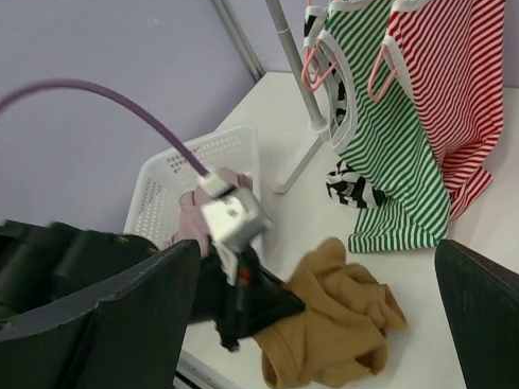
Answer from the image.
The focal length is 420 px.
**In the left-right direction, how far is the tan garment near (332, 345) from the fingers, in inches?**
right 0.5

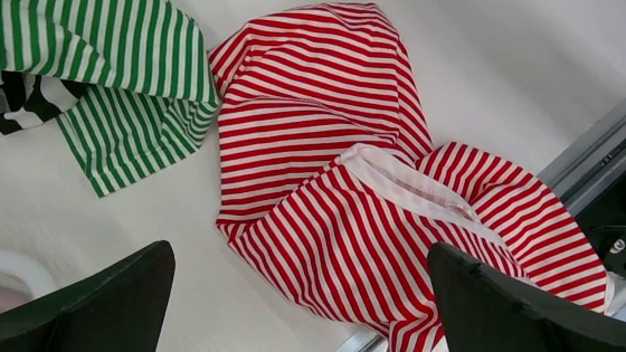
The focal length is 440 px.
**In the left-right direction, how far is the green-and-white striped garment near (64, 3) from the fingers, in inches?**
left 6.6

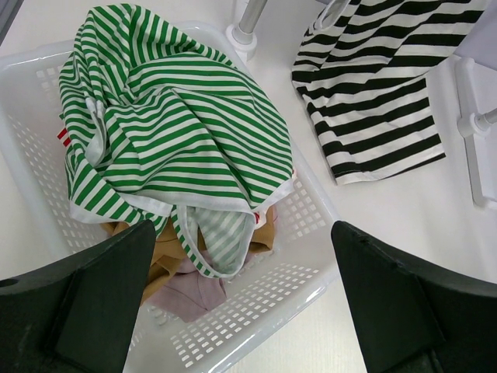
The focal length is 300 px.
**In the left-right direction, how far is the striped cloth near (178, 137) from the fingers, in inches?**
left 2.2

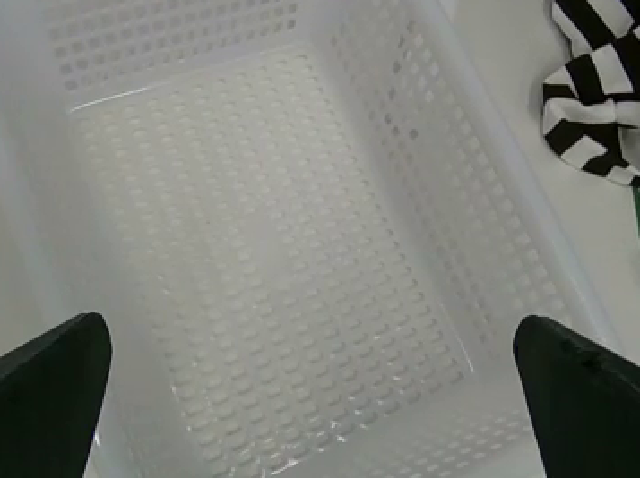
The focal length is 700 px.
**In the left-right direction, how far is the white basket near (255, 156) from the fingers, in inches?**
left 1.9

